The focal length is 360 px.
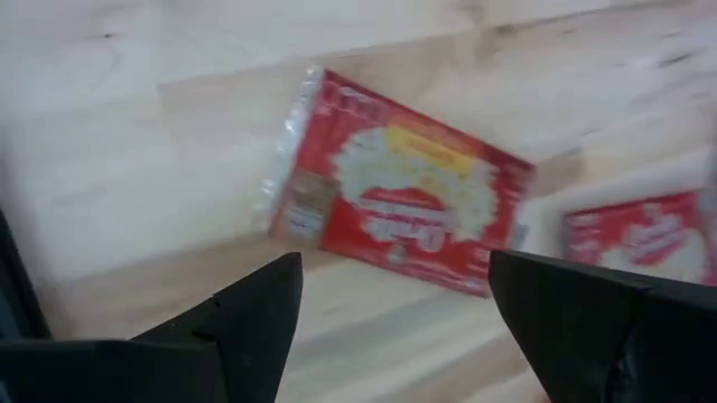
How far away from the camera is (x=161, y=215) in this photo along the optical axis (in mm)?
205

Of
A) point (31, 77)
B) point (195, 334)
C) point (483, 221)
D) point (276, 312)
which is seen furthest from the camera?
point (483, 221)

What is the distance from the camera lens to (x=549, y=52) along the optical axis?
0.301m

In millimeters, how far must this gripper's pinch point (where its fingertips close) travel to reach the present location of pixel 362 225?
135

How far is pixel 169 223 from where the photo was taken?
0.206 metres

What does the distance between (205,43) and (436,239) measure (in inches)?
7.70

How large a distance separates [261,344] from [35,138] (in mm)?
194

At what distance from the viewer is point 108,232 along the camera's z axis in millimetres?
196

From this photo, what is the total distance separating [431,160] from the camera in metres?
0.262

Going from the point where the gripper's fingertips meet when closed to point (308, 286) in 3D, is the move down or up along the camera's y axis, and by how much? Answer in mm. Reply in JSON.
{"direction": "down", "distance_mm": 33}

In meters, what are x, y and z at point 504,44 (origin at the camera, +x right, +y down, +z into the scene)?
(0.113, -0.128, 0.285)

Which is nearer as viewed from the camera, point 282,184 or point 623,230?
point 282,184

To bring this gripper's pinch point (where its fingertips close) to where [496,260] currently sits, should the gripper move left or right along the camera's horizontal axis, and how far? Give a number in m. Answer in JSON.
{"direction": "right", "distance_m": 0.029}

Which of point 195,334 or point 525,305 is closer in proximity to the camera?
point 195,334

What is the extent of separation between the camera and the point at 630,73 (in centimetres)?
33.4

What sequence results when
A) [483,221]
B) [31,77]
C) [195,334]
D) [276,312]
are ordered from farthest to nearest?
1. [483,221]
2. [31,77]
3. [276,312]
4. [195,334]

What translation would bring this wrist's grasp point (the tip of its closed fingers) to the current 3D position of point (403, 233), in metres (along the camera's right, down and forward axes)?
(0.019, 0.000, 0.145)

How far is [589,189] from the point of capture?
31.5cm

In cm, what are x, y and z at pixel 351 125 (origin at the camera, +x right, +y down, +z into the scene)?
(-0.7, -5.3, 24.1)

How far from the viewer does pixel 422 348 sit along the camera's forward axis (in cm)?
26.1

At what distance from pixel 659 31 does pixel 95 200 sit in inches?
19.24

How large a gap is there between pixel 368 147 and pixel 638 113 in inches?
10.84

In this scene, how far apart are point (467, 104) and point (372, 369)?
204 millimetres

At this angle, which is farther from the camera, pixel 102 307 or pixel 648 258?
pixel 648 258

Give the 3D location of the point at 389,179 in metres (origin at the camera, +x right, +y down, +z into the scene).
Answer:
(0.019, -0.018, 0.251)

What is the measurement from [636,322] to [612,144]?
32.7 centimetres

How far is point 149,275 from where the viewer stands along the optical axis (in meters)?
0.203
